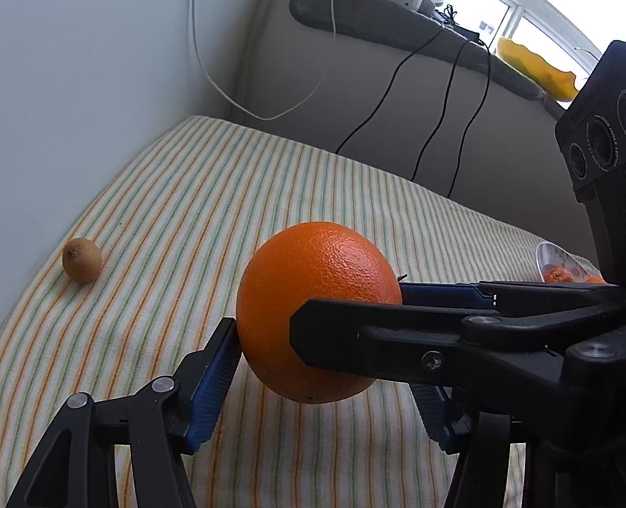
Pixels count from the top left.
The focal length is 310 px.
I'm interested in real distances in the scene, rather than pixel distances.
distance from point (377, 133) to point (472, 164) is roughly 0.185 meters
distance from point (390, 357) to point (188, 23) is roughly 0.301 meters
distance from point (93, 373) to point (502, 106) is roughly 0.578 meters
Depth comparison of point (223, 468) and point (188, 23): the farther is point (188, 23).
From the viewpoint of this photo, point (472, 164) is 0.481 meters away.
